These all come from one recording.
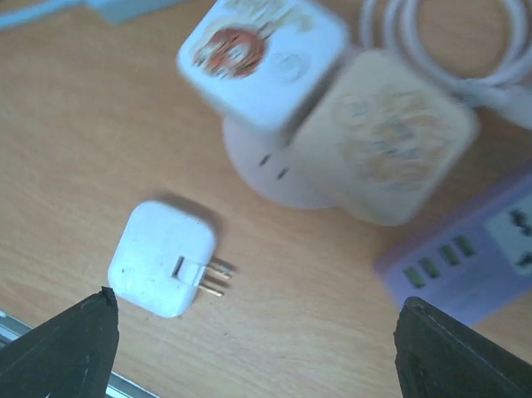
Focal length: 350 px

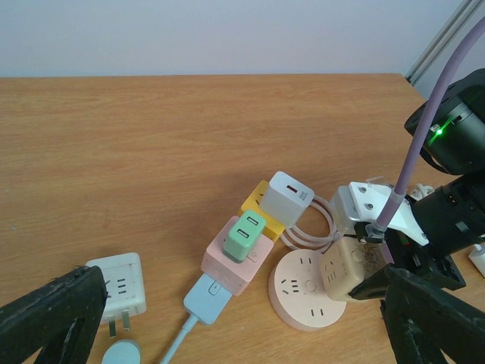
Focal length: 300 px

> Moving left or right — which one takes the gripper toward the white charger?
left
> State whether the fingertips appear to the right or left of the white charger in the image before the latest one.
right
